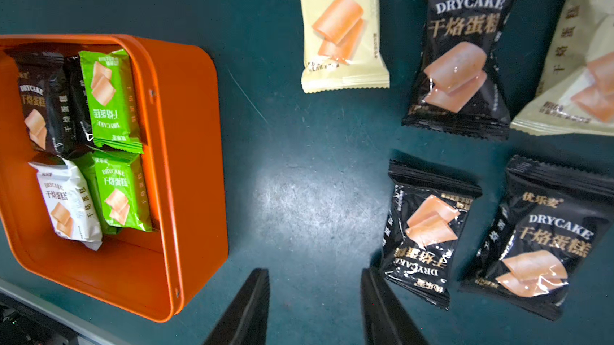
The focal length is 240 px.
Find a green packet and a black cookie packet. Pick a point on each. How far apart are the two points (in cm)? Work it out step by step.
Green packet: at (107, 76), depth ≈ 18.6 cm
Black cookie packet: at (432, 199), depth ≈ 14.5 cm
Offset across the image ≈ 24.1 cm
Depth offset = 18.6 - 14.5 = 4.1 cm
Total distance = √(offset across the image² + depth offset²) = √(24.1² + 4.1²) = 24.4 cm
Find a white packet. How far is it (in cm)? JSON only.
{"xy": [61, 181], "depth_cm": 21.4}
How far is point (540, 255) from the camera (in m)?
0.13
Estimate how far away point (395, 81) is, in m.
0.15
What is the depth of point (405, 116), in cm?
14.7
